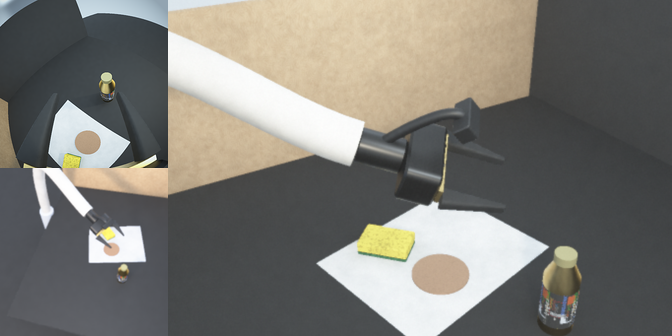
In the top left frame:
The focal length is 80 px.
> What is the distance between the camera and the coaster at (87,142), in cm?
23.3
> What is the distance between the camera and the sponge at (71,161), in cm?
18.5
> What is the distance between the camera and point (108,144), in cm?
21.4
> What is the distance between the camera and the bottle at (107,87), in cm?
21.9
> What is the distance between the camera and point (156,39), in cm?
123.5
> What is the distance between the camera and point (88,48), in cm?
53.2
